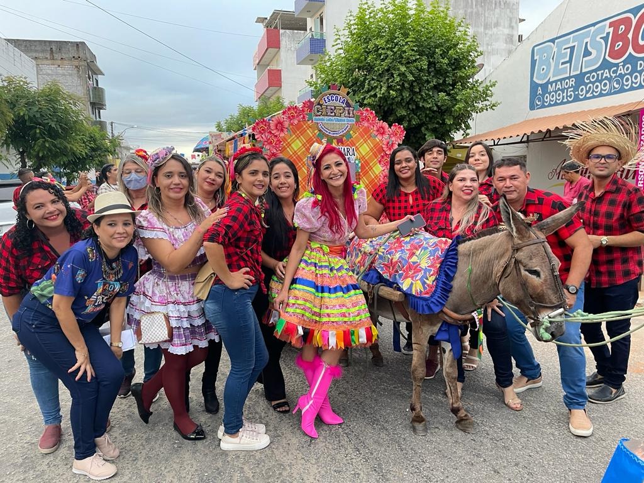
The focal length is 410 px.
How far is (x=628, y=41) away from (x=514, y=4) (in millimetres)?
9945

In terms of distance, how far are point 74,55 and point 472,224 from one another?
44.9 m

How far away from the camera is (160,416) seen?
3.20m

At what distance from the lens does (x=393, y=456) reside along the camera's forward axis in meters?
2.67

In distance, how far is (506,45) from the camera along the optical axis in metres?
15.9

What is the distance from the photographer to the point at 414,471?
2525mm

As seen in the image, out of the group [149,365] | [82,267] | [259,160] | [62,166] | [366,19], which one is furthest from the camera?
[62,166]

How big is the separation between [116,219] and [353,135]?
385 centimetres

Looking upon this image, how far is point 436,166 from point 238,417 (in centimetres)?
344

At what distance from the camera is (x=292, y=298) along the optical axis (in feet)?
9.35

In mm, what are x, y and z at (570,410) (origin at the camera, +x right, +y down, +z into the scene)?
(1828, 1246, 3010)

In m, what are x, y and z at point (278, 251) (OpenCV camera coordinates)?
(-0.34, 0.08, 3.20)

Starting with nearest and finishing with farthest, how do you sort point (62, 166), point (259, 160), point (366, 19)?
point (259, 160) < point (366, 19) < point (62, 166)

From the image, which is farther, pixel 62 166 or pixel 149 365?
pixel 62 166

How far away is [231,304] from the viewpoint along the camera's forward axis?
100 inches

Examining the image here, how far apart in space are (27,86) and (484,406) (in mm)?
15346

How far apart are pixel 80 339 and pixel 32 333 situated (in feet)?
0.92

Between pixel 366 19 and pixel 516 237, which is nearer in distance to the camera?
pixel 516 237

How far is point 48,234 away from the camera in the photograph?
2633 millimetres

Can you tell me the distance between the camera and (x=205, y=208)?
2.91 meters

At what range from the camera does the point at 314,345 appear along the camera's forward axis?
293 centimetres

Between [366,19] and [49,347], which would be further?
[366,19]

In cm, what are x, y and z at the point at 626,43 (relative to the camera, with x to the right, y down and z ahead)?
(583, -380, 785)
